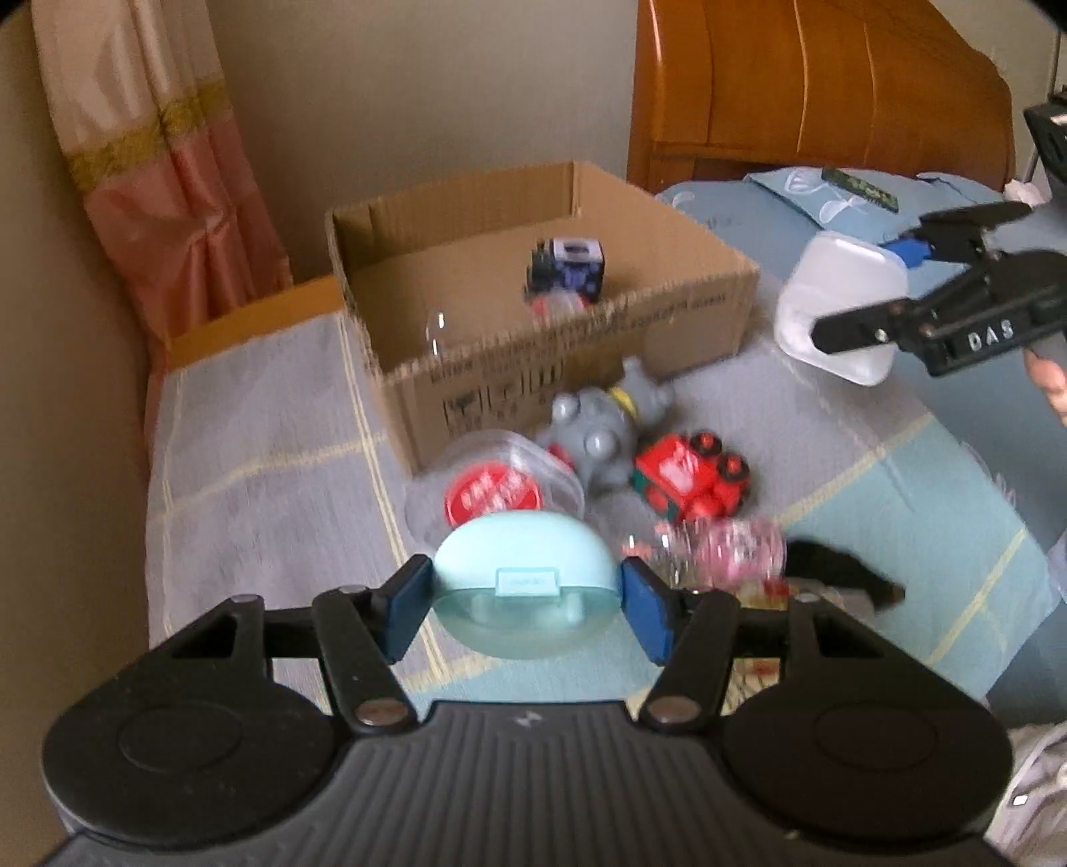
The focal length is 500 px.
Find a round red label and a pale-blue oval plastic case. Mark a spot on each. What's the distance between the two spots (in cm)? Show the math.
Round red label: pixel (491, 485), depth ≈ 22.2 cm
Pale-blue oval plastic case: pixel (527, 585), depth ≈ 12.0 cm
Gap in the image plane ≈ 2.4 cm
Depth gap = 22.2 - 12.0 = 10.2 cm
Distance = sqrt(gap in the image plane^2 + depth gap^2) = sqrt(2.4^2 + 10.2^2) = 10.5 cm
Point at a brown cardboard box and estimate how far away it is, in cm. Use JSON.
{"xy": [446, 248], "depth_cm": 41.7}
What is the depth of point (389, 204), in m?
0.37
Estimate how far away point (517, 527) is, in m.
0.13
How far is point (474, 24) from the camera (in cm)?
60.2
